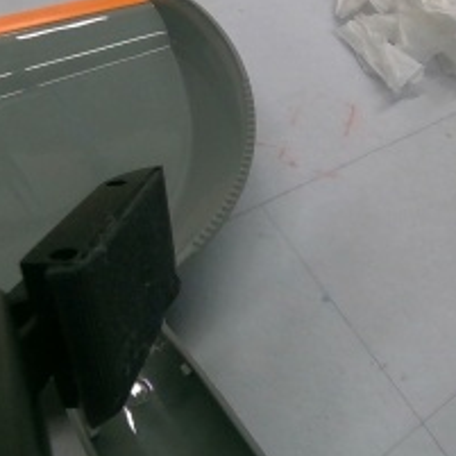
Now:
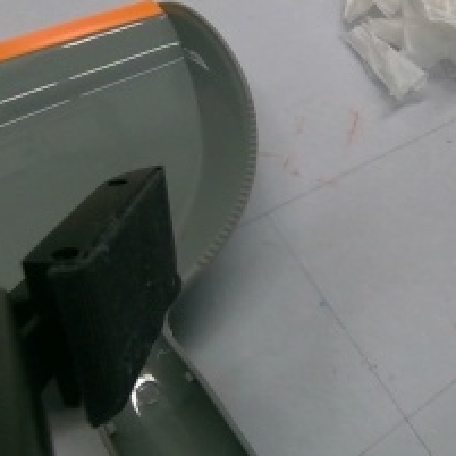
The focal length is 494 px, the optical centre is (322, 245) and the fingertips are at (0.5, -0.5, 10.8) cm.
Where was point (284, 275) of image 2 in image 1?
[283, 268]
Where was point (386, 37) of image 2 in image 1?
[381, 31]
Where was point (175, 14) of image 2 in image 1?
[164, 3]
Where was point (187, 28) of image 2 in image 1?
[176, 17]
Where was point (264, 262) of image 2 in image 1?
[260, 254]
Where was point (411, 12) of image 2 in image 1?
[406, 6]
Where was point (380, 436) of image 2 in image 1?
[394, 443]
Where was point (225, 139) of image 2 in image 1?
[218, 125]
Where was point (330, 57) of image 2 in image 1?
[323, 51]
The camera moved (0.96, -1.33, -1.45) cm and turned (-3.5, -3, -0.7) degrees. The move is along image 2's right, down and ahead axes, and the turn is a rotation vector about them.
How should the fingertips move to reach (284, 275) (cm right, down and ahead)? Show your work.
Match in image 1: (283, 268)
Lens distortion: small
Without the rotation = (283, 268) rotated by (3.5, 3, 0.7) degrees = (309, 237)
Shift in y = 237 - 275 = -38 px
Pixels from centre = 237 - 245 = -8 px
Depth = (focal length * move down - pixels from centre * move ahead) / shift = (494 * (-1.33) - (-8) * (-1.45)) / (-38) = (-657.02 - 11.6) / (-38) = -668.62 / (-38) = 17.6 cm
Right of the camera = (x - centre x) * depth / focal length = (284 - 322) * 17.6 / 494 = -1.4 cm
Down from the camera = (y - centre y) * depth / focal length = (275 - 245) * 17.6 / 494 = 1.1 cm
Offset = (right, down, depth) - fingertips = (-1.4, 1.1, 17.6) - (0.5, -0.5, 10.8) = (-1.9, 1.6, 6.8) cm
Between the fingers? no
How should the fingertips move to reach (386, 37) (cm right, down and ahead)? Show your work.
Match in image 1: (381, 31)
Lens distortion: small
Without the rotation = (381, 31) rotated by (3.5, 3, 0.7) degrees = (412, -7)
Shift in y = -7 - 37 = -44 px
Pixels from centre = -7 - 245 = -252 px
Depth = (focal length * move down - pixels from centre * move ahead) / shift = (494 * (-1.33) - (-252) * (-1.45)) / (-44) = (-657.02 - 365.4) / (-44) = -1022.42 / (-44) = 23.2 cm
Right of the camera = (x - centre x) * depth / focal length = (386 - 322) * 23.2 / 494 = 3.0 cm
Down from the camera = (y - centre y) * depth / focal length = (37 - 245) * 23.2 / 494 = -9.8 cm
Offset = (right, down, depth) - fingertips = (3.0, -9.8, 23.2) - (0.5, -0.5, 10.8) = (2.5, -9.3, 12.4) cm
Between the fingers? no
